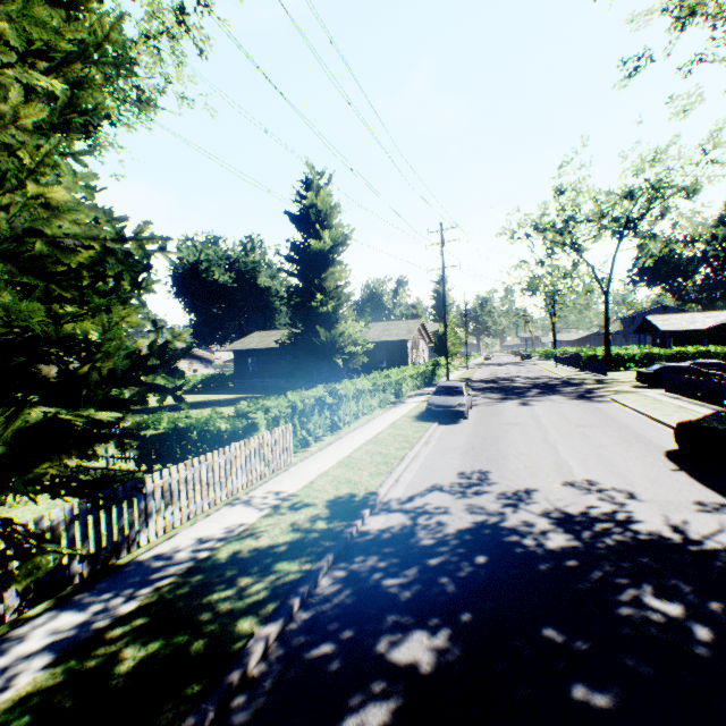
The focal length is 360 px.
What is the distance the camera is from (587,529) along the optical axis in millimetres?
6609

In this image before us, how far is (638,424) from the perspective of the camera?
1466 centimetres

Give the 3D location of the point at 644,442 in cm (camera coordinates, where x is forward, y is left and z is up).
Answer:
(1202, -933, -265)

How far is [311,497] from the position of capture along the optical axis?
8477 millimetres

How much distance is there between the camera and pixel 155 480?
698cm

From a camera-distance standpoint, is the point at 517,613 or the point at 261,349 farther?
the point at 261,349

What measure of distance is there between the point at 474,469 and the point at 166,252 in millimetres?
9096

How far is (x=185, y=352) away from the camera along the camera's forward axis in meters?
5.17

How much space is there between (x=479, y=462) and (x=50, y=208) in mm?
10844

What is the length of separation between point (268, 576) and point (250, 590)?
1.16 feet

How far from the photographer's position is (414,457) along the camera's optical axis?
38.2 feet

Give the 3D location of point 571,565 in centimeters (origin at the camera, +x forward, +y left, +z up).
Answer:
(555, -318, -310)

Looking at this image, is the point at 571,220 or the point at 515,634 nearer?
the point at 515,634

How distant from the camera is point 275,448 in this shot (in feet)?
35.1

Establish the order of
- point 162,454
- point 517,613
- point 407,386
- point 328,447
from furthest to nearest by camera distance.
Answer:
point 407,386 → point 328,447 → point 162,454 → point 517,613

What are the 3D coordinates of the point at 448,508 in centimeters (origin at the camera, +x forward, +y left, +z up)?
(777, -183, -312)

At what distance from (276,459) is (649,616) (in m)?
9.02

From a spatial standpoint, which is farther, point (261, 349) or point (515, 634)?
point (261, 349)

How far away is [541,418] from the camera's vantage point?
16.9 meters

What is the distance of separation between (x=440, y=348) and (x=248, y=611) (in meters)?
45.4

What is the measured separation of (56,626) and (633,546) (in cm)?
850

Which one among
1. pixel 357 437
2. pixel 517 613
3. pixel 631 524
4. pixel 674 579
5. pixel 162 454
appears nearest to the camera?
pixel 517 613

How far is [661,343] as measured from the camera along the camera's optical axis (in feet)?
196
